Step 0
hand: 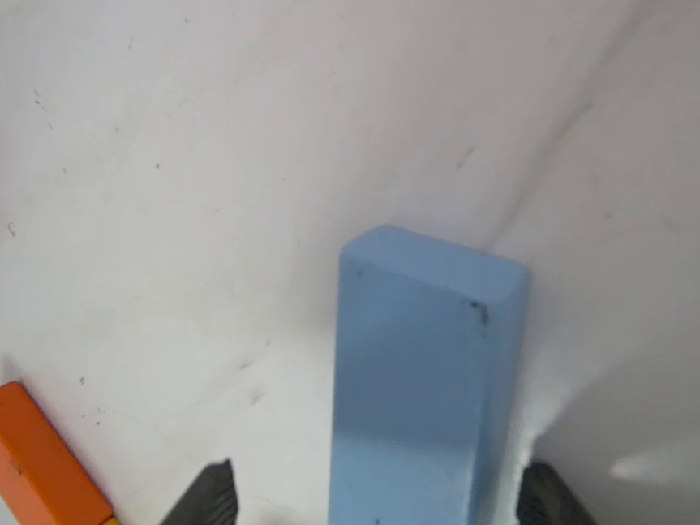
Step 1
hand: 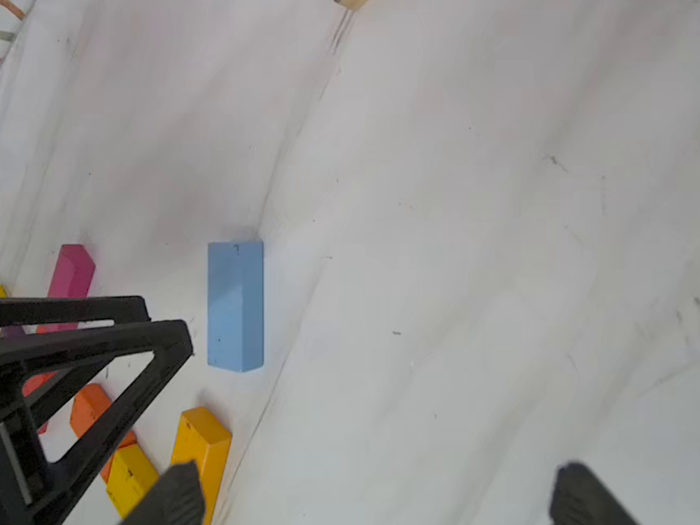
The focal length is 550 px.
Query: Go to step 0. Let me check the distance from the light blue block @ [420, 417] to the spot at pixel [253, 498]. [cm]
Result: 7.8 centimeters.
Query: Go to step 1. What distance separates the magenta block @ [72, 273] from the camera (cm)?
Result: 40.0 centimeters.
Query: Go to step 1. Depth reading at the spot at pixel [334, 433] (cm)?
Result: 26.1 centimeters.
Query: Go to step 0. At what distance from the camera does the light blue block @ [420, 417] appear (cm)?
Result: 8.9 centimeters.
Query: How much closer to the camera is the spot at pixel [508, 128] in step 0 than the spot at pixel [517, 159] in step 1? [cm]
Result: 11.3 centimeters.
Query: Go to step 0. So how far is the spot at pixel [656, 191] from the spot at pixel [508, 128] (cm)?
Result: 2.3 centimeters.
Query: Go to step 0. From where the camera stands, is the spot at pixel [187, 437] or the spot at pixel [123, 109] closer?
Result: The spot at pixel [123, 109].
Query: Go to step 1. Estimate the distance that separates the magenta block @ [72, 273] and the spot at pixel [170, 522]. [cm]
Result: 35.5 centimeters.
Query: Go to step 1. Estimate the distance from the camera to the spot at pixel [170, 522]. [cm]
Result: 9.0 centimeters.
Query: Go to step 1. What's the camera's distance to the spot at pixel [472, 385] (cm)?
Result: 21.3 centimeters.
